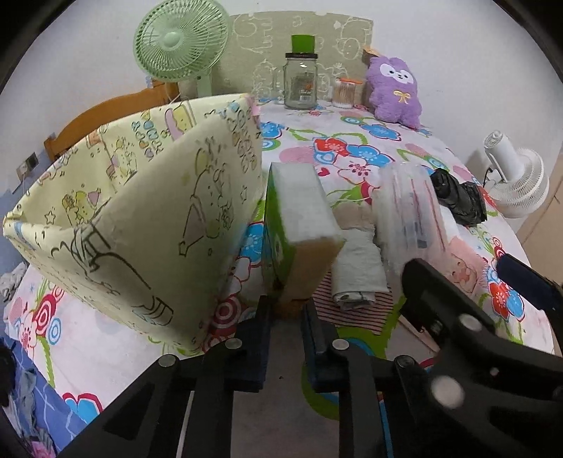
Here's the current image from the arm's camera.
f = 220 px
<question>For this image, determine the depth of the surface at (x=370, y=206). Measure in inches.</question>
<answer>7.6 in.</answer>
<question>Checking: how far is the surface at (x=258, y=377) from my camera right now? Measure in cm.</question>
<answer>6.4 cm.</answer>
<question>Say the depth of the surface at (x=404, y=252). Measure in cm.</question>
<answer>12.6 cm.</answer>
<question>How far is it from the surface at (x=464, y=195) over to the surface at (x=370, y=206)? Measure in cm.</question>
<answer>10.2 cm.</answer>
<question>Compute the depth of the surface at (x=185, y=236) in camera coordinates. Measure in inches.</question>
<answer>3.2 in.</answer>
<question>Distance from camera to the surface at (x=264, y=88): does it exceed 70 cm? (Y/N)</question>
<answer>N.</answer>
